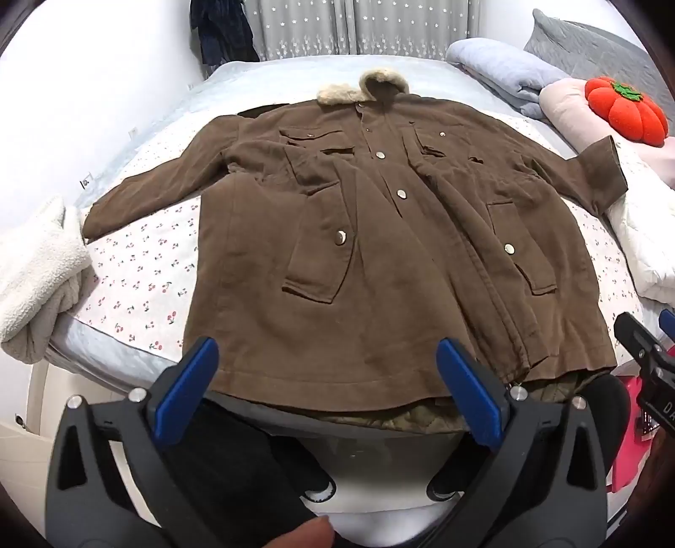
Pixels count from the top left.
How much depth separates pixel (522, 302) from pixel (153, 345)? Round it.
6 centimetres

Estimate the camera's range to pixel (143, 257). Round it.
34 centimetres

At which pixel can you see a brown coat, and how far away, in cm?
(379, 236), 25 centimetres

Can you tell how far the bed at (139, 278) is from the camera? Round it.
32 centimetres

